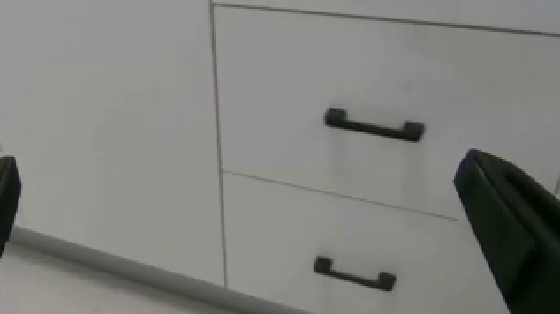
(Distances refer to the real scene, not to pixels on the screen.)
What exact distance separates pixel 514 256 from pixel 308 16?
21.21 inches

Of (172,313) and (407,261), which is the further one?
(172,313)

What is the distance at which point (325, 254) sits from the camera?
77.0cm

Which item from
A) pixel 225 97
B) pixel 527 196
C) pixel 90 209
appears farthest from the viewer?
pixel 90 209

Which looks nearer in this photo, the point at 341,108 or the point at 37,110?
the point at 341,108

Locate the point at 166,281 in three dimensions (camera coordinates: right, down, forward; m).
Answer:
(-0.192, 0.212, 0.960)

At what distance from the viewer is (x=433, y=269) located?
0.726 meters

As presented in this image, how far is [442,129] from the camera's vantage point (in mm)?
638

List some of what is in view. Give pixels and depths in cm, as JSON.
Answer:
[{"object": "drawers", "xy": [398, 124], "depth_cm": 65.2}]

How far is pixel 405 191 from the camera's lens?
0.687 m

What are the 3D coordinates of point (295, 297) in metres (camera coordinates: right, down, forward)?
(0.022, 0.201, 0.824)

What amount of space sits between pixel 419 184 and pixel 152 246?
417 mm

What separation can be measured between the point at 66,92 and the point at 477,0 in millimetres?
522

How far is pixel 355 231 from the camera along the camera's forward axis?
736 mm

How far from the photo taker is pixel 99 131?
80.0cm

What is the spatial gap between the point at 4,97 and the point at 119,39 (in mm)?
250

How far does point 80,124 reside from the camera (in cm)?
80.7

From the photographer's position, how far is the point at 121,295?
0.961 metres
